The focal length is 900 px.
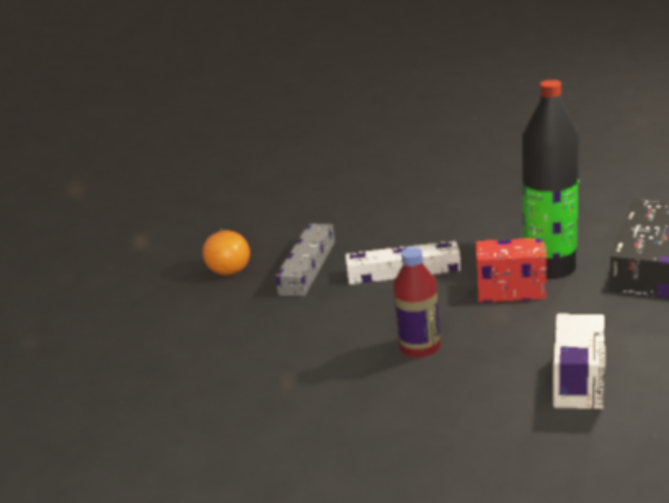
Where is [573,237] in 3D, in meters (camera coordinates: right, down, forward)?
(0.386, -0.024, 1.428)

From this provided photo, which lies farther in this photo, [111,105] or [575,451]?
[111,105]

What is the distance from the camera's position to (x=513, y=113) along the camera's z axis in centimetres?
216.8

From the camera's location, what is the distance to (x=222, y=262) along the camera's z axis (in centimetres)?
155.3

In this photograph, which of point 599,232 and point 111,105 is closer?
point 599,232

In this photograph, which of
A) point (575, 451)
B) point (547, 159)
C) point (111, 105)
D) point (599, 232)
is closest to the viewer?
point (575, 451)

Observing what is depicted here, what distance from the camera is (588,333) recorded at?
116.6 centimetres

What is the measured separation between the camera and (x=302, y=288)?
1488mm

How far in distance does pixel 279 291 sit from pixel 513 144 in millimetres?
752

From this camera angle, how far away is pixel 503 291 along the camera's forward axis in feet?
4.585

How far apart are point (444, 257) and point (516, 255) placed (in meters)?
0.157

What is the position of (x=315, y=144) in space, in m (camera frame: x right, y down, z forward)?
(-0.039, -0.243, 2.116)

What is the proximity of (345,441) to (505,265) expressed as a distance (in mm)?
407

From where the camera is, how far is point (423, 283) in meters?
1.248

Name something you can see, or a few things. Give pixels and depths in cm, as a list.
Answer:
- box (305, 260): 152.8 cm
- bottle (416, 306): 125.5 cm

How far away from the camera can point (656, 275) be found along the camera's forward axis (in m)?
1.344

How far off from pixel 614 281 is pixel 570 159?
8.08 inches

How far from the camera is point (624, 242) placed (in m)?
1.397
